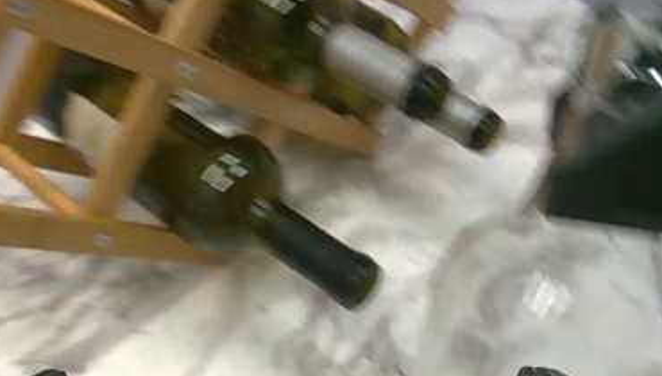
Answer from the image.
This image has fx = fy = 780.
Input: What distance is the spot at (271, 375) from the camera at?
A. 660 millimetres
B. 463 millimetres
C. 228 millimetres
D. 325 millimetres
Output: B. 463 millimetres
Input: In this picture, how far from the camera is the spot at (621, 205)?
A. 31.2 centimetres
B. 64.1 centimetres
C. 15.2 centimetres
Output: C. 15.2 centimetres
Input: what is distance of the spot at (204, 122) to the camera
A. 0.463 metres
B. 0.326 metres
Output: A. 0.463 metres
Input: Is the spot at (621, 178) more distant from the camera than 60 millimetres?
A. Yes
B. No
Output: A. Yes
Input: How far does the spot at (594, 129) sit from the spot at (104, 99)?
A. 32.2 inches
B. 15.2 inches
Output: B. 15.2 inches
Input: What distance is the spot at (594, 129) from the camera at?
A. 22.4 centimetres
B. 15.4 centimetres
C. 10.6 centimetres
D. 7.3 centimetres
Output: B. 15.4 centimetres
